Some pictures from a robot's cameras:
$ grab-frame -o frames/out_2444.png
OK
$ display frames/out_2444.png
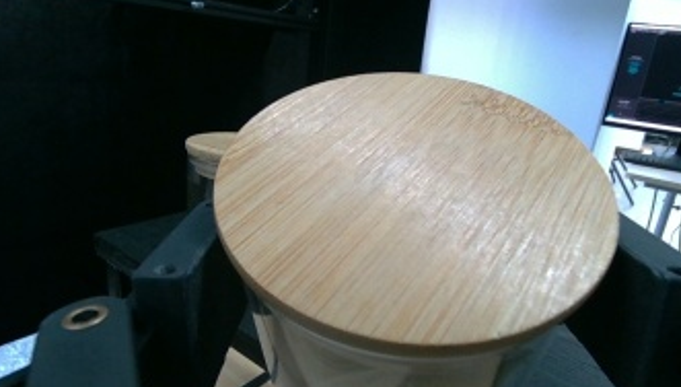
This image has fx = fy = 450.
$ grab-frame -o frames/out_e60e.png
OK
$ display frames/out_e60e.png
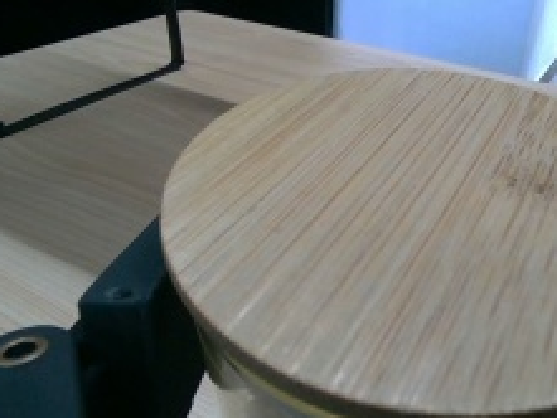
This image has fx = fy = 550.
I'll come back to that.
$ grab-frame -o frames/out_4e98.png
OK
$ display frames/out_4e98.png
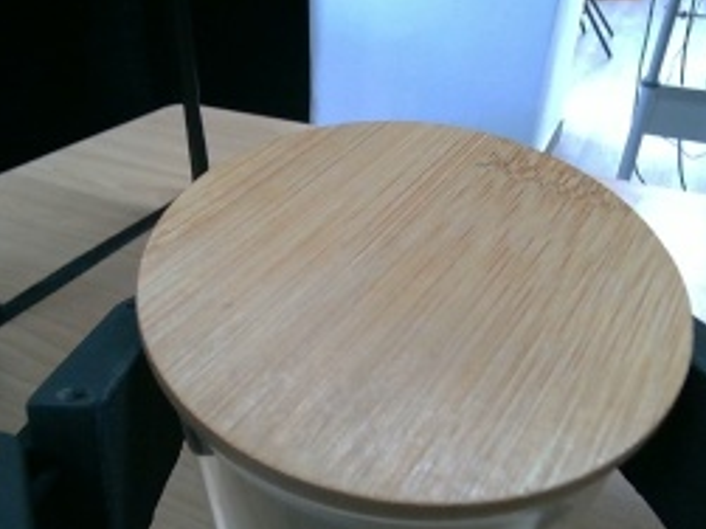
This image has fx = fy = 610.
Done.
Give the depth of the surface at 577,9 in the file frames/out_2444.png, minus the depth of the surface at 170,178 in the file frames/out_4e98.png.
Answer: 1.03 meters
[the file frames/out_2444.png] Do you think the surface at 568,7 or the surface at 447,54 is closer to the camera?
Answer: The surface at 568,7
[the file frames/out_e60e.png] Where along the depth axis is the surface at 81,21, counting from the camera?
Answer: 1.47 meters
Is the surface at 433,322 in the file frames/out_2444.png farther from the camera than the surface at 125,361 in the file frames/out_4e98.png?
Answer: No
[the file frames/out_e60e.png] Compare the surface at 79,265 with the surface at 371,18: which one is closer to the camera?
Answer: The surface at 79,265
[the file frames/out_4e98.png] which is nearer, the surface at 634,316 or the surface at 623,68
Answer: The surface at 634,316
